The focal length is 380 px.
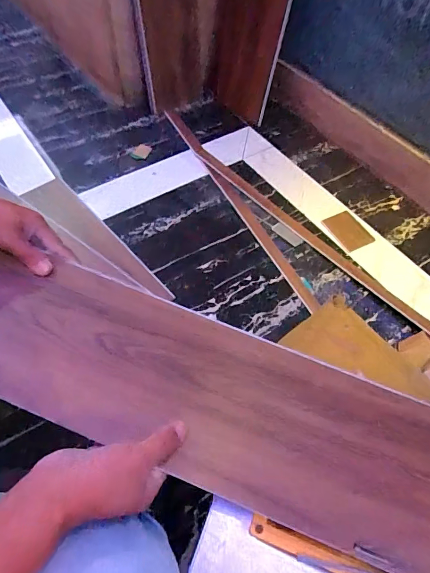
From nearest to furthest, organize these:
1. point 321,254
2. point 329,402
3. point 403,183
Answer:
point 329,402
point 321,254
point 403,183

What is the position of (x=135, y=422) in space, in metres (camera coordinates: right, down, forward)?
(-0.080, 0.137, 0.382)

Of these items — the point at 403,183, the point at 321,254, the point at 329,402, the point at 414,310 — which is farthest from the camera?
the point at 403,183

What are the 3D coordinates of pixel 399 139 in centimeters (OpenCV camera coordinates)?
(47.8, -38.2, 98.1)

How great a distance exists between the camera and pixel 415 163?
96.7cm

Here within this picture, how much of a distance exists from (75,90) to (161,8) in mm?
363

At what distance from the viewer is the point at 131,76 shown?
1184 mm

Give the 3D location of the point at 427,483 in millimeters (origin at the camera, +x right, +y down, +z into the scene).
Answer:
(217, 201, 385)

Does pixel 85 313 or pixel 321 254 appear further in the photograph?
pixel 321 254

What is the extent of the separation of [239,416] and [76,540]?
0.185m

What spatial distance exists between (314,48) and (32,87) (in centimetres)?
89.2

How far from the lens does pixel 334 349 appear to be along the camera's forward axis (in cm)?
49.0

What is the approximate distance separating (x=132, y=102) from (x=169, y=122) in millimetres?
194

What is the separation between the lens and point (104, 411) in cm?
38.5

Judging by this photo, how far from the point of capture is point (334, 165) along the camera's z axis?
1.088m

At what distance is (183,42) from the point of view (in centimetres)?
113.5

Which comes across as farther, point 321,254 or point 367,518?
point 321,254

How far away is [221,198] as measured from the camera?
3.245 ft

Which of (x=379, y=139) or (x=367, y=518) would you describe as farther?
(x=379, y=139)

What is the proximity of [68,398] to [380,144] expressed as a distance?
995 mm

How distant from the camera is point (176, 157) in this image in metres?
1.067

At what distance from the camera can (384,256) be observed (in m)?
0.889

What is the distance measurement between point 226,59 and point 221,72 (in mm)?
48
